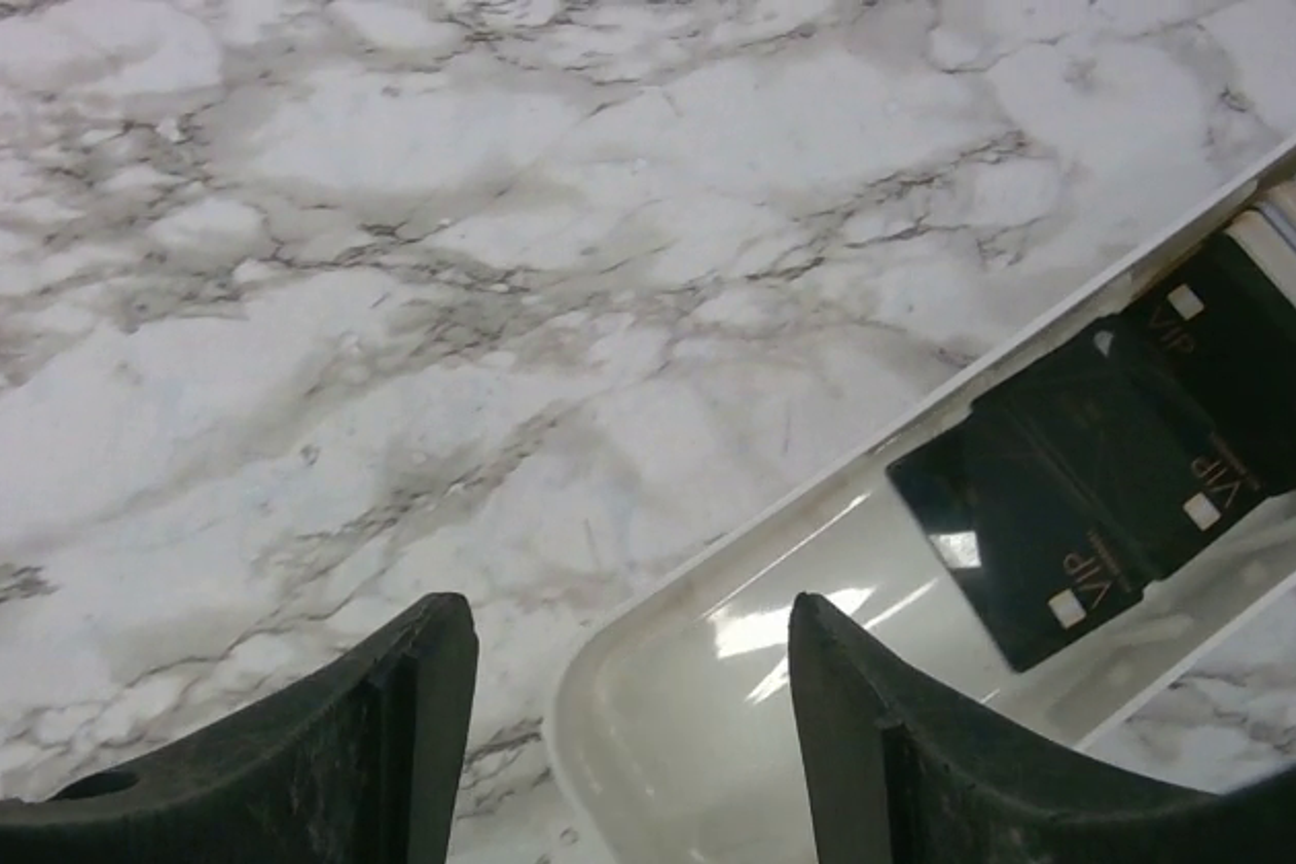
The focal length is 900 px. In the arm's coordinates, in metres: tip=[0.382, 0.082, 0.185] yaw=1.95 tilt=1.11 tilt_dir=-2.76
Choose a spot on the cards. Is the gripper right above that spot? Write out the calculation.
Cards: pixel (1122, 484)
Spot straight below the gripper: (656, 664)
Error right in the picture ≈ 0.166 m
Error up in the picture ≈ 0.060 m
Picture right, in the arm's axes = (cos(yaw), sin(yaw)) = (cos(1.95), sin(1.95)) = (-0.370, 0.929)
Picture up, in the arm's axes = (-sin(yaw), cos(yaw)) = (-0.929, -0.370)
Move = error right × picture right + error up × picture up = 0.166 × (-0.370, 0.929) + 0.060 × (-0.929, -0.370) = (-0.117, 0.132) m
New position = tip + move = (0.382, 0.082) + (-0.117, 0.132) = (0.265, 0.214) m
Length of the move = √((-0.117)² + 0.132²) = 0.176 m
Lined up (within 0.02 m)? 0.176 ≥ 0.02, so no
